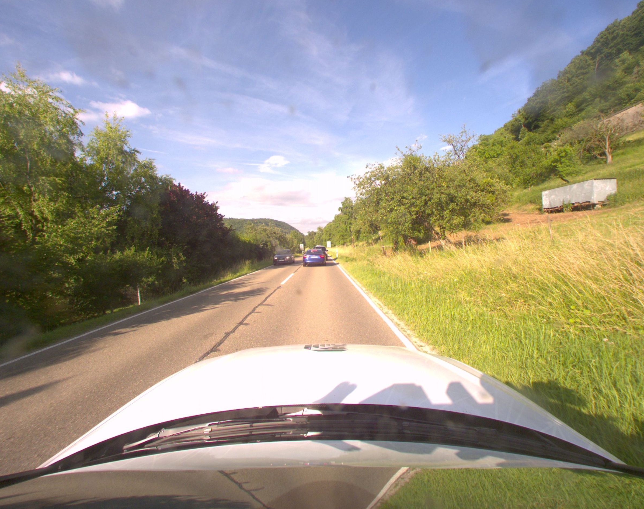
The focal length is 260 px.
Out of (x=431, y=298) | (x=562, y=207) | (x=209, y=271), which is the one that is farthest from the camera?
(x=562, y=207)

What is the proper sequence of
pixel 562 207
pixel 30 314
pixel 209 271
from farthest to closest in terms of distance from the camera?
pixel 562 207, pixel 209 271, pixel 30 314

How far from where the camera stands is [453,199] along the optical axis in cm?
1280

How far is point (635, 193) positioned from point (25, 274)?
35822 mm

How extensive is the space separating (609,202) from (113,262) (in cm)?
3420

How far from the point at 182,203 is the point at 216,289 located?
1021 centimetres

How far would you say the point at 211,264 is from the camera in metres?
22.4

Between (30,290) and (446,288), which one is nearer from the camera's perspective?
(446,288)

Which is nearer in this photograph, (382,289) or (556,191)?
(382,289)

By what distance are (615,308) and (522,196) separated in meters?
41.4

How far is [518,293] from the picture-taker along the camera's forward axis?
5.17 m

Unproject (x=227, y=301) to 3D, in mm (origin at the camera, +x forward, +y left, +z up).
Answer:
(7754, 2789, -1350)

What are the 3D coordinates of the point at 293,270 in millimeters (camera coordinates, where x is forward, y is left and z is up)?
(17288, 1882, -1043)

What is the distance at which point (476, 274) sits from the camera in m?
6.33

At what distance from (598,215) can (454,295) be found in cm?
2277

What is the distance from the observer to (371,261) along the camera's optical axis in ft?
55.7

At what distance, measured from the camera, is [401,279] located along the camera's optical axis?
9.37m

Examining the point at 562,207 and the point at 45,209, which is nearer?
the point at 45,209

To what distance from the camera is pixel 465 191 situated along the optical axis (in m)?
12.2

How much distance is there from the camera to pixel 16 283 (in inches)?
306

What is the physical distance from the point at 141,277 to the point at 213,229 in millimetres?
7804

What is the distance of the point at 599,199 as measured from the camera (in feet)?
71.4

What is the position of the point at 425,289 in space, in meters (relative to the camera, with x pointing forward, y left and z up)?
(6.94, -2.71, -0.91)
